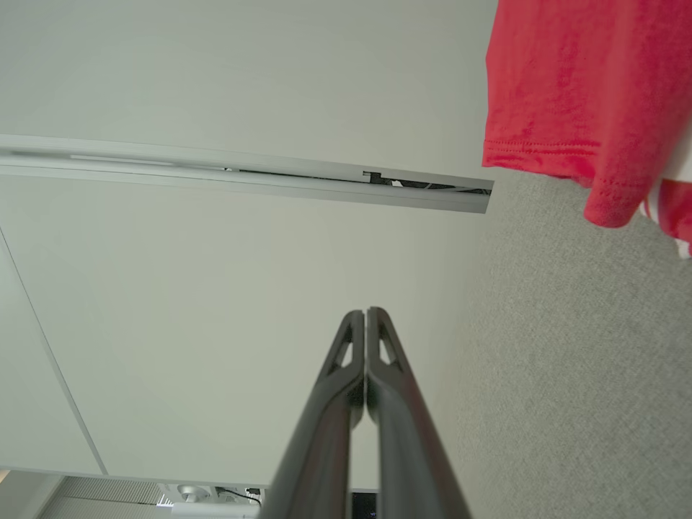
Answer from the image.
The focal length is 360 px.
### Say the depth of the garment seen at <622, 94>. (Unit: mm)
125 mm

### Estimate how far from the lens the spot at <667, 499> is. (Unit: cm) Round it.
13 cm

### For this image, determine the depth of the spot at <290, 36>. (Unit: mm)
597 mm

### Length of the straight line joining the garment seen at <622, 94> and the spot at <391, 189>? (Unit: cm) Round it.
57 cm

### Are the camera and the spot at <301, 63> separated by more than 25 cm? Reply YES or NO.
YES

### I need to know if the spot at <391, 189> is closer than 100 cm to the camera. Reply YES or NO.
YES

